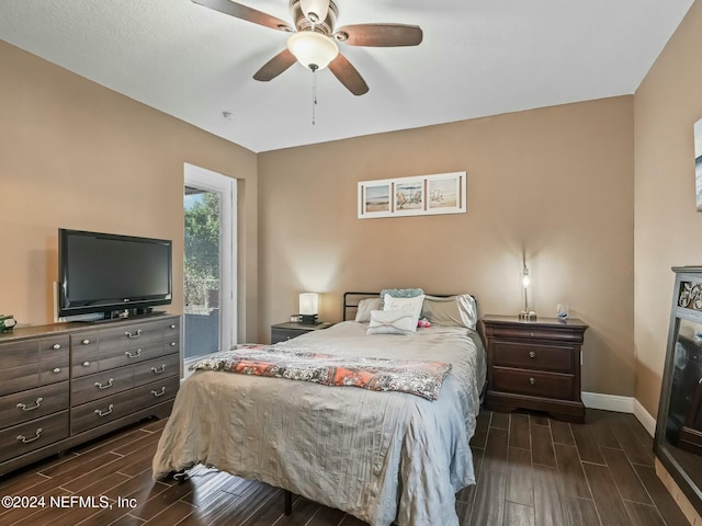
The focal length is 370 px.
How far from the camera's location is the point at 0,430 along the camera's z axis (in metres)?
2.21

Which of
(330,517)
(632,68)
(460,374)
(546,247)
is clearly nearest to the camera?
(330,517)

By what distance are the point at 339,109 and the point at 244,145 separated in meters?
1.71

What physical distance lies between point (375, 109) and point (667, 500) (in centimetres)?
360

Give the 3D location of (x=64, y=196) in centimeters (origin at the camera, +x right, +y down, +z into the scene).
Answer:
(-229, -53, 294)

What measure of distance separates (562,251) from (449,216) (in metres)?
1.14

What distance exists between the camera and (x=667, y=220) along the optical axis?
2.62 meters

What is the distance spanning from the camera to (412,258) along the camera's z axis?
13.6ft

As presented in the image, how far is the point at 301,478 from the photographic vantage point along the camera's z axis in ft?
5.90

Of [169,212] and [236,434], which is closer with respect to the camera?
[236,434]

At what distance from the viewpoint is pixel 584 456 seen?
2531mm

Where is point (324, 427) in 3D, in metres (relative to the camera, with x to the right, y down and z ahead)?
(-0.13, 0.81, 1.79)

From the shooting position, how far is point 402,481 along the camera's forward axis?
5.33 ft

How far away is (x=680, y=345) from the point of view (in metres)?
2.21

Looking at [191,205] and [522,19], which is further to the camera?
[191,205]

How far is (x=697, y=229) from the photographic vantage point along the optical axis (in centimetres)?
221

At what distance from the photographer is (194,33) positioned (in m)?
2.47

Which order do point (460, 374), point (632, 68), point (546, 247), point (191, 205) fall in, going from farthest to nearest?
point (191, 205)
point (546, 247)
point (632, 68)
point (460, 374)

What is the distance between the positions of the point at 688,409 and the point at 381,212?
10.1 feet

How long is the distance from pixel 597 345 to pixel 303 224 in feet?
11.3

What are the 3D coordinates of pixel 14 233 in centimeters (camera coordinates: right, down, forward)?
(-242, -21, 265)

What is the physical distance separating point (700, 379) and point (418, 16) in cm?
264

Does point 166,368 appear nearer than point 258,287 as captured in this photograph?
Yes
